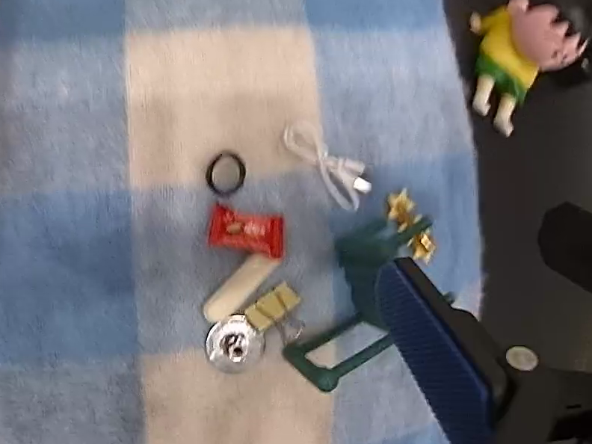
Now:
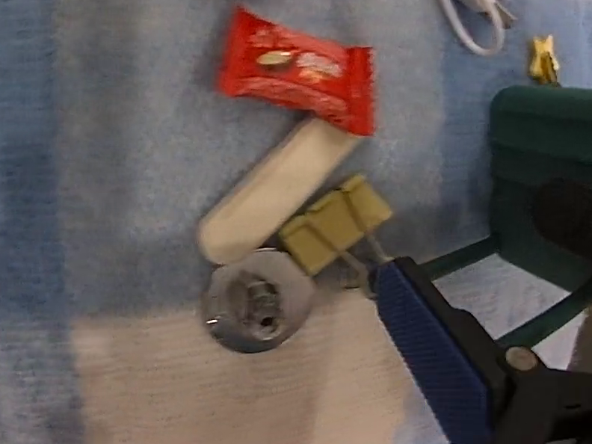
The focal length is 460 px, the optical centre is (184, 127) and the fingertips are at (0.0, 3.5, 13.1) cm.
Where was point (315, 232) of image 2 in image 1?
[260, 309]
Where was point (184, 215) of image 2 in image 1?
[195, 301]
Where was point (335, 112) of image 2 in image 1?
[264, 250]
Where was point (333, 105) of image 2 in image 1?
[263, 247]
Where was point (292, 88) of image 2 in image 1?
[243, 240]
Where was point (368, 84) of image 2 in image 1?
[281, 235]
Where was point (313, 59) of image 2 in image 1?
[252, 225]
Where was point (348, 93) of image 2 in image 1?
[271, 241]
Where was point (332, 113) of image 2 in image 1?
[263, 251]
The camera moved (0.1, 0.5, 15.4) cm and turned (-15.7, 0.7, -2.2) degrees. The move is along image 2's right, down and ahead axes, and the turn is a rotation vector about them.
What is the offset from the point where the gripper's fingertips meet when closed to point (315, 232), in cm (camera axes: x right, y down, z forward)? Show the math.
Same point in image 1: (260, 309)
Lens distortion: significant, but it mostly cancels in the depth
With the camera's turn undone = (260, 309) rotated by (15.7, -0.7, 2.2) degrees = (245, 177)
Disparity in x = 245 − 315 = -70 px
Pixels from centre = 245 − 184 = 61 px
Depth = (focal length × move right − pixels from centre × move ahead) / disparity = (460 × 0.1 − 61 × 15.4) / (-70) = (46 − 939.4) / (-70) = -893.4 / (-70) = 12.8 cm
Right of the camera ≈ 3.8 cm
Down from the camera ≈ 3.1 cm
Offset = (right, down, depth) − fingertips = (3.8, 3.1, 12.8) − (0.0, 3.5, 13.1) = (3.8, -0.4, -0.3) cm
Between the fingers? maybe
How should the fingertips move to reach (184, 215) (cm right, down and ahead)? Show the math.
Same point in image 1: (195, 301)
Lens distortion: too large to triangulate
Depth ≈ 13.3 cm
Right of the camera = (x − centre x) × depth / focal length = (184 − 184) × 13.3 / 460 = 0.0 cm
Down from the camera = (y − centre y) × depth / focal length = (215 − 127) × 13.3 / 460 = 2.5 cm
Offset = (right, down, depth) − fingertips = (0.0, 2.5, 13.3) − (0.0, 3.5, 13.1) = (0.0, -1.0, 0.2) cm
Between the fingers? yes
